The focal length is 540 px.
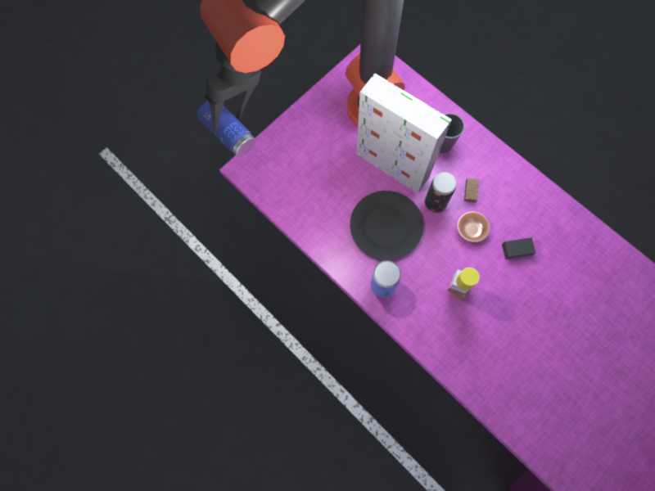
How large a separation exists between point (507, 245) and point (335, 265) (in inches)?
17.32

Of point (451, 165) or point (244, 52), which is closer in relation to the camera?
point (244, 52)

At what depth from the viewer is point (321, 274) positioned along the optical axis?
90.62 inches

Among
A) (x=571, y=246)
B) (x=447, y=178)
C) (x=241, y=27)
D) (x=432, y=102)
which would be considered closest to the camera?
(x=241, y=27)

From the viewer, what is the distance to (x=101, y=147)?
2.504 metres

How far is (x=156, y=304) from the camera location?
2285mm

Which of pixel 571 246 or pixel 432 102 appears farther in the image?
pixel 432 102

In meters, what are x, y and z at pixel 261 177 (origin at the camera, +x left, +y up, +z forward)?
(0.180, 0.184, 1.459)

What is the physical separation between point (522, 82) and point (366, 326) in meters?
1.385

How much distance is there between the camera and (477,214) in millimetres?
1392

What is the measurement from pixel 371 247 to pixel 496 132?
138.2 cm

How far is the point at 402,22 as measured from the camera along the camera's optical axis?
2655mm

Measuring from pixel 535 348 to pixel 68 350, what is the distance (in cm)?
185.4

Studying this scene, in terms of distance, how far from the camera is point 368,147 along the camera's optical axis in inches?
54.72

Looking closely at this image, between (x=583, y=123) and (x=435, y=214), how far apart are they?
1464 millimetres

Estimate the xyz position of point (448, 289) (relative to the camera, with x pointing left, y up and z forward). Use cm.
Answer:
(-30.3, -11.0, 134.3)

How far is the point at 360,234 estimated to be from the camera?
139.4 cm

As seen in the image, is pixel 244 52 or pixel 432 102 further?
pixel 432 102

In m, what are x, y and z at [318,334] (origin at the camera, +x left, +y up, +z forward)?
(0.036, -0.370, 2.229)

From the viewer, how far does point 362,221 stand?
4.618 ft

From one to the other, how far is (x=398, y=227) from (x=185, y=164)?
4.579 ft

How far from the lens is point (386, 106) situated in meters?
1.164

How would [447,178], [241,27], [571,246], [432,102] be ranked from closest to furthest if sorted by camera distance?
[241,27]
[447,178]
[571,246]
[432,102]
